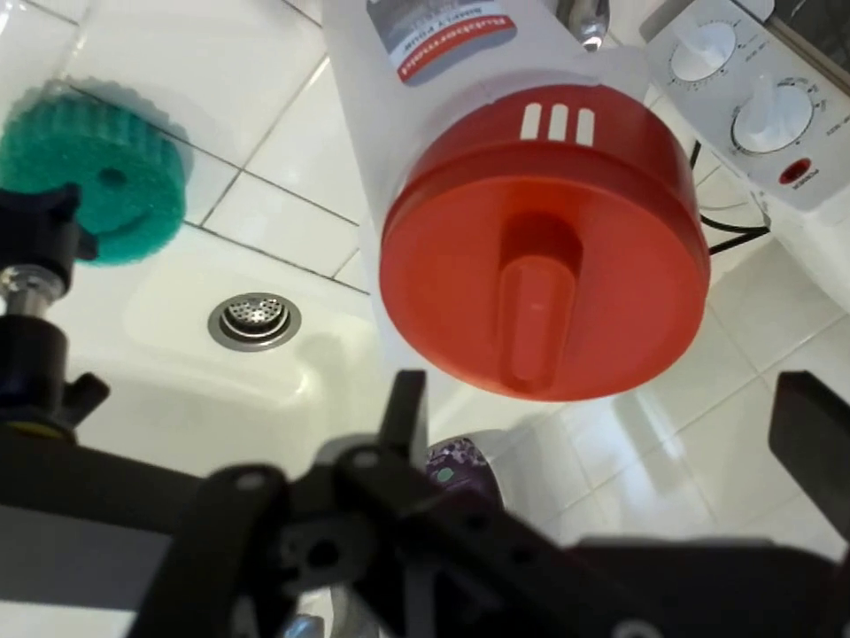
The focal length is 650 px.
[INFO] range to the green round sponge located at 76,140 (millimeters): 353
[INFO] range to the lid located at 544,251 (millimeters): 207
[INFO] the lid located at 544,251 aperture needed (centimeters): 11.2
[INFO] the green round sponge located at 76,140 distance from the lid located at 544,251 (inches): 11.5
